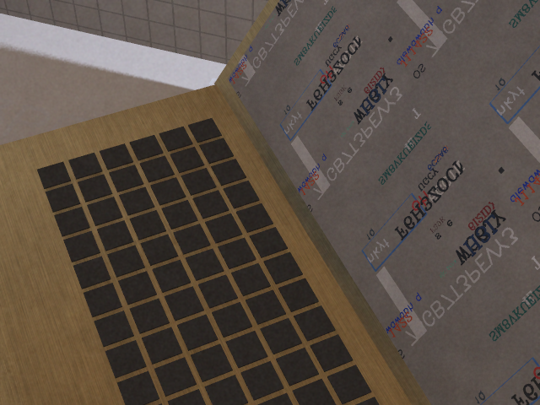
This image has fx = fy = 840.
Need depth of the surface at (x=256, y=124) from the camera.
20.2 in
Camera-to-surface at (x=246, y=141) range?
20.3 in
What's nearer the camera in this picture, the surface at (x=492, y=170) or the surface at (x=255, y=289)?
The surface at (x=492, y=170)
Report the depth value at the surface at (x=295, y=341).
16.7 in
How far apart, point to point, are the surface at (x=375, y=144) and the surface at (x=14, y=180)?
8.3 in
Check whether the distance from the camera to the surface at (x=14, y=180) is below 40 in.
Yes
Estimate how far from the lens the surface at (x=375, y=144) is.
17.3 in
